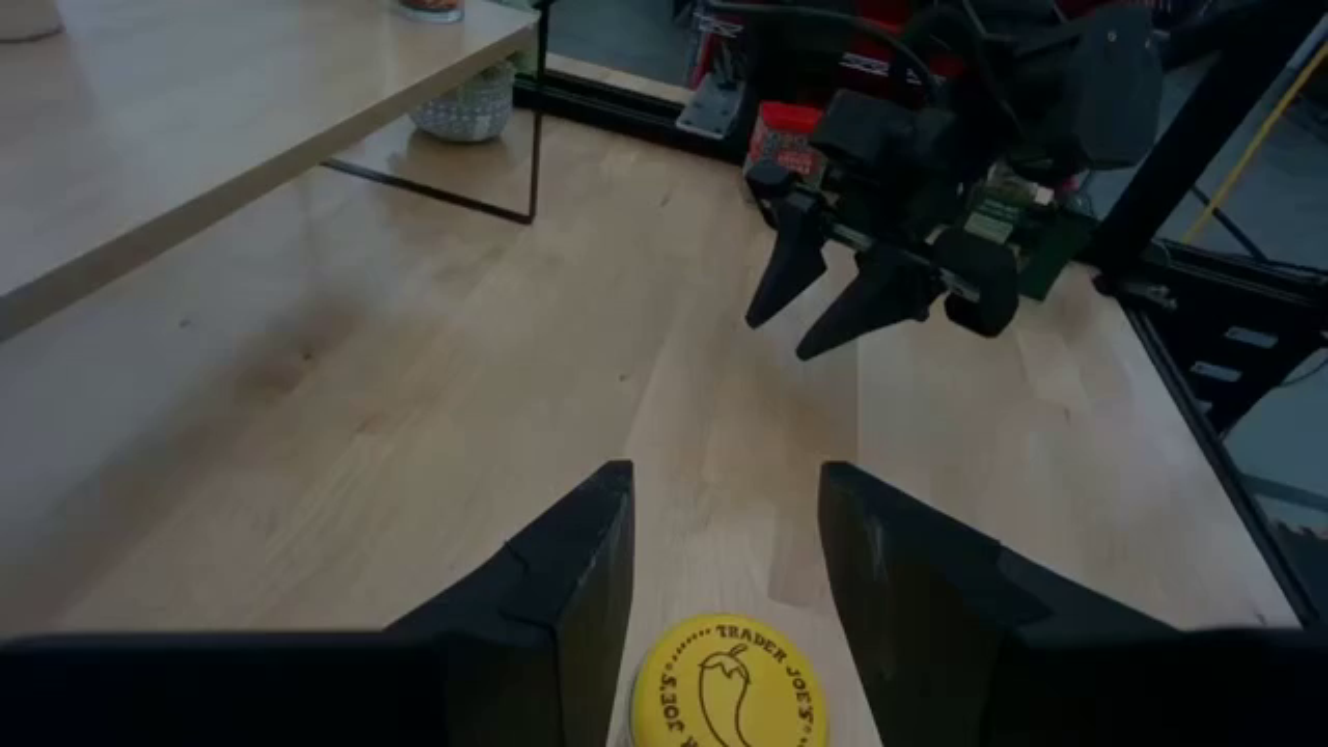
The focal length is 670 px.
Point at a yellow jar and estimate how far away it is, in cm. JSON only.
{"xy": [727, 694], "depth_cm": 16.3}
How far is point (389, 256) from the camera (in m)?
0.454
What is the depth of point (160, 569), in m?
0.269
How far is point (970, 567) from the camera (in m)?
0.070
